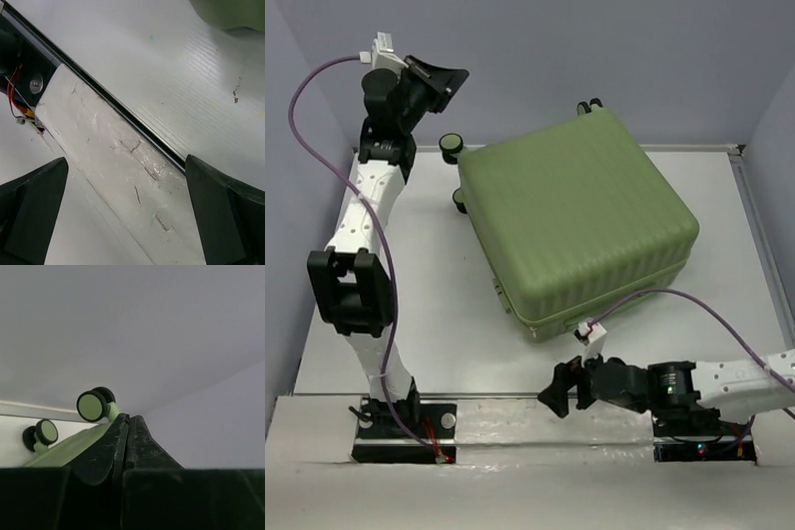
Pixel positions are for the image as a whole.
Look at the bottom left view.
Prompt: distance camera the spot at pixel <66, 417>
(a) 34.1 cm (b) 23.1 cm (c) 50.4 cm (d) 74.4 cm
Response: (d)

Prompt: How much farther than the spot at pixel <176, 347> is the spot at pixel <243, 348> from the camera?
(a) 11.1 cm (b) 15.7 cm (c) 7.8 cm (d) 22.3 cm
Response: (a)

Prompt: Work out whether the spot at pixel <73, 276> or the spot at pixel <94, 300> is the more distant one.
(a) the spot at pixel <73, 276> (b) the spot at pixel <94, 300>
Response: (b)

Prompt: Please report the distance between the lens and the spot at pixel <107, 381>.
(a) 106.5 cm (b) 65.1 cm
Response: (b)

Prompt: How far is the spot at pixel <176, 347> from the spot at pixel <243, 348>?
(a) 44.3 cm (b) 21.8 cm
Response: (b)

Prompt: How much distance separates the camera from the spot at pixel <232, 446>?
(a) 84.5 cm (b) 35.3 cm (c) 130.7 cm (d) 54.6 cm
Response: (a)

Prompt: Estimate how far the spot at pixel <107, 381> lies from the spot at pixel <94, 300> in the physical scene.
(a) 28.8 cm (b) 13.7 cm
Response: (a)

